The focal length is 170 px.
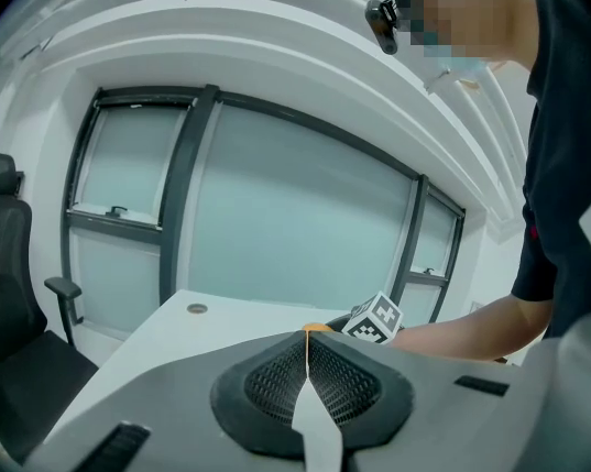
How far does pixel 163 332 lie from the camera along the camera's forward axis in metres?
0.324

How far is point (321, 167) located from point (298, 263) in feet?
2.168

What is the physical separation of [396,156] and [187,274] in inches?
66.59

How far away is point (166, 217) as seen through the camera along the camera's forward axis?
31.18 inches

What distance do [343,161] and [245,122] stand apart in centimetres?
69.2

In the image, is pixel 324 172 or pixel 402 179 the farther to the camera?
pixel 402 179

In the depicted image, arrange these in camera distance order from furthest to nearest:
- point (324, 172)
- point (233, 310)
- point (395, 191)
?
point (395, 191), point (324, 172), point (233, 310)

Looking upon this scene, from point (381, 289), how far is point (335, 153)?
1181 mm

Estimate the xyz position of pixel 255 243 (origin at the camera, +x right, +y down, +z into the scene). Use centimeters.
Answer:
(-24.6, 4.6, 102.3)

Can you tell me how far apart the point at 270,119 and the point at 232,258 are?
2.982 ft

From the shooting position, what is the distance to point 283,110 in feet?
3.001

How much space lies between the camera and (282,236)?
3.462ft

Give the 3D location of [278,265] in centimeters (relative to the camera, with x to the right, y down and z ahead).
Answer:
(-10.9, 19.3, 107.0)

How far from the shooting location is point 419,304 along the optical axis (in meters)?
1.462

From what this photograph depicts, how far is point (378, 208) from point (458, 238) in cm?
130.2

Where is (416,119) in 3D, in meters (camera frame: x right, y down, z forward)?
(0.785, -0.802, 0.836)

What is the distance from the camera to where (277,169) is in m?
1.008

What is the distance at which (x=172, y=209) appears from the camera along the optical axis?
0.798 metres

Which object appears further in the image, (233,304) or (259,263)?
(259,263)

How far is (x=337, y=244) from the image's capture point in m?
1.154

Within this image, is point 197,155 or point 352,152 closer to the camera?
point 197,155

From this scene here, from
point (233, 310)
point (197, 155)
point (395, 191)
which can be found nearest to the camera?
point (233, 310)

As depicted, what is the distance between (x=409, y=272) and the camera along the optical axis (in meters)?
1.295
